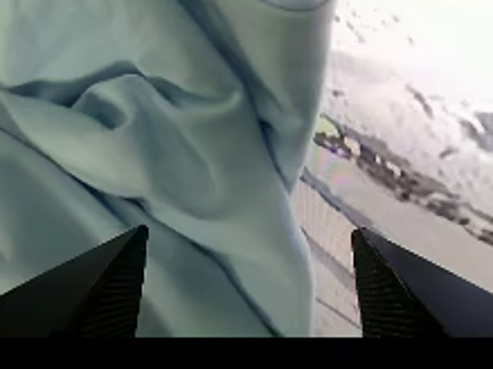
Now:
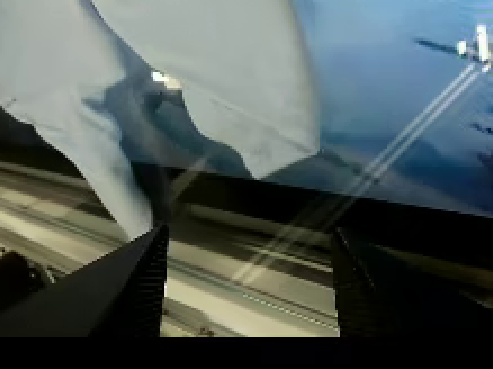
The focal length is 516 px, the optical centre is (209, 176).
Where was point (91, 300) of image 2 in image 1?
on the gripper
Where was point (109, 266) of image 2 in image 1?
on the gripper
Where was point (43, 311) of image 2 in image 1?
on the gripper
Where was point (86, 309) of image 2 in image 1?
on the gripper
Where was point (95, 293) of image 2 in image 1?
on the gripper
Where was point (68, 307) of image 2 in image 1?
on the gripper
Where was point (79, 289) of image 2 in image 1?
on the gripper
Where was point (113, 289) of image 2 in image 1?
on the gripper
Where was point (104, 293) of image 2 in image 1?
on the gripper
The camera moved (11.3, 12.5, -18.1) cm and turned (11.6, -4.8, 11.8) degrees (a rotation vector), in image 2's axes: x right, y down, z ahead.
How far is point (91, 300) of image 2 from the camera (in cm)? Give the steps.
Match in image 1: it moves with the camera, so can't triangulate
Estimated depth ≈ 12.5 cm
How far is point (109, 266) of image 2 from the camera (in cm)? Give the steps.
Match in image 1: it moves with the camera, so can't triangulate
Estimated depth ≈ 14.1 cm
